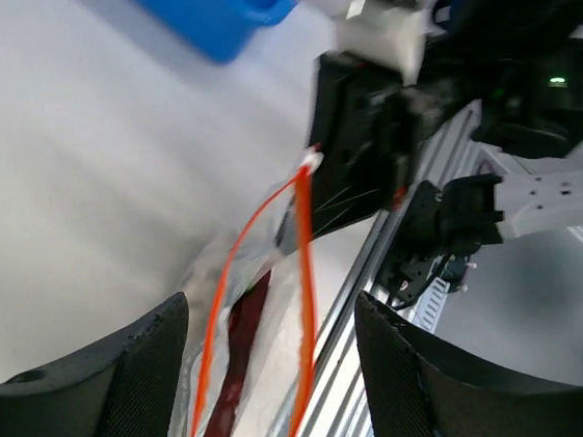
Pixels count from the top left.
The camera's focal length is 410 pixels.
Operator: From the tips of the fingers, how far forward along the approach axis is the food at pixel column 235, row 384?
Robot: 7.4 cm
Operator: What's the lateral misalignment of the food at pixel column 235, row 384 relative to the jaws?
Robot: left by 3.6 cm
